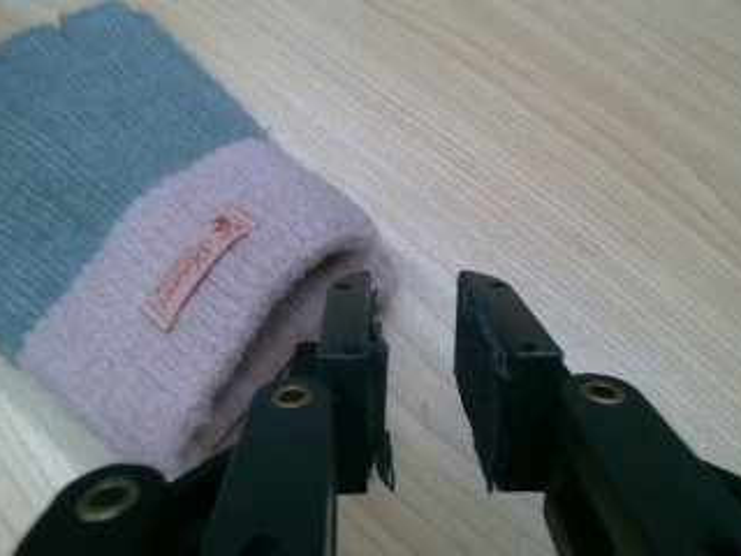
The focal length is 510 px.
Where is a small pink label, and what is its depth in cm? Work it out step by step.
Position in the image: (230, 225)
Edges: (153, 316), (241, 214)
Size in the image = sqrt((241 - 153)^2 + (316 - 214)^2) = 135 px
Physical size: about 3.1 cm
Distance = focal length * physical size / size in the image = 510 * 3.1 / 135 = 11.7 cm
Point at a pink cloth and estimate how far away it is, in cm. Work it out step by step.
Position in the image: (158, 388)
Edges: (84, 418), (323, 182)
Size in the image = sqrt((323 - 84)^2 + (418 - 182)^2) = 336 px
Physical size: about 7.9 cm
Distance = focal length * physical size / size in the image = 510 * 7.9 / 336 = 12.0 cm
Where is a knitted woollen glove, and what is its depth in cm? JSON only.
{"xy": [75, 149], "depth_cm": 16.2}
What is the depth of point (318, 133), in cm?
18.1
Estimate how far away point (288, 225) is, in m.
0.119
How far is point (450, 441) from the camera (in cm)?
14.0
